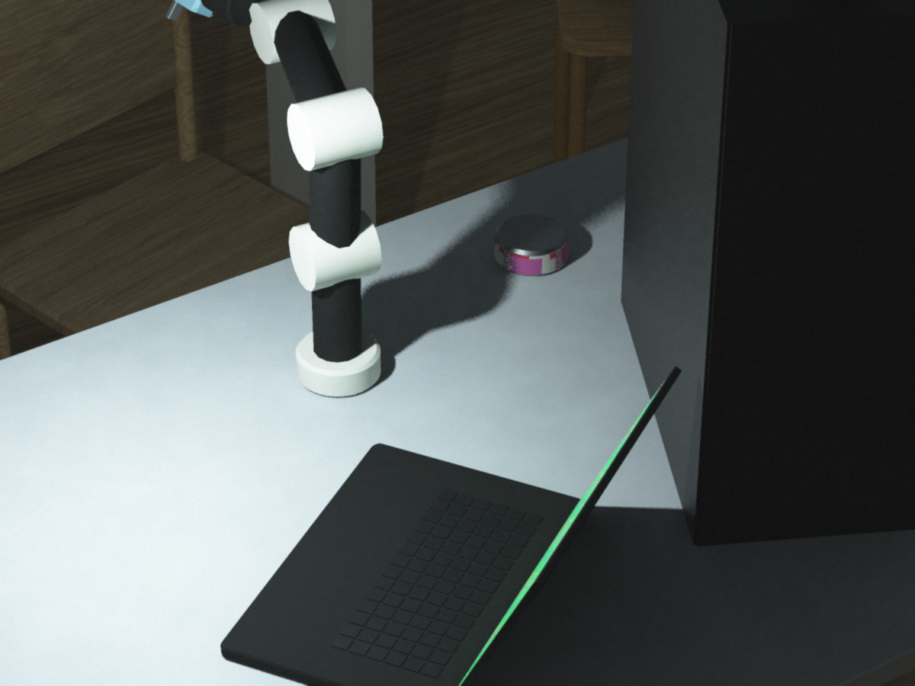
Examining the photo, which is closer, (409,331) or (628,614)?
(628,614)

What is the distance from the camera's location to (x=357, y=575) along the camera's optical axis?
2.776 m

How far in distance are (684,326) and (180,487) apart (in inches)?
21.66

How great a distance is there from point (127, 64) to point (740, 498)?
5.163ft

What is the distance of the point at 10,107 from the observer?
392.2cm

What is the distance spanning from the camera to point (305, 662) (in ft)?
8.765

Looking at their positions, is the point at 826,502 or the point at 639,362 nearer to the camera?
the point at 826,502

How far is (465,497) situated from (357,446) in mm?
153

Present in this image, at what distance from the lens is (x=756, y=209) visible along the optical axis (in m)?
2.599

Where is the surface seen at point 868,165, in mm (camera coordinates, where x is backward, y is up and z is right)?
(-2585, 163, 378)

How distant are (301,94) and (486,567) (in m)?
0.538

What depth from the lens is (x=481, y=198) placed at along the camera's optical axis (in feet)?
11.006

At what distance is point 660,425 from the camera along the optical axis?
2975 mm

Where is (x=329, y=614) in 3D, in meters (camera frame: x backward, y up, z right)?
(-2.728, -0.264, -0.124)

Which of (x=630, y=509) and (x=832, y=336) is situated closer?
(x=832, y=336)

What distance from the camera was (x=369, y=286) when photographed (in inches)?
126.17

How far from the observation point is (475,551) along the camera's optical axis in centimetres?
280.4
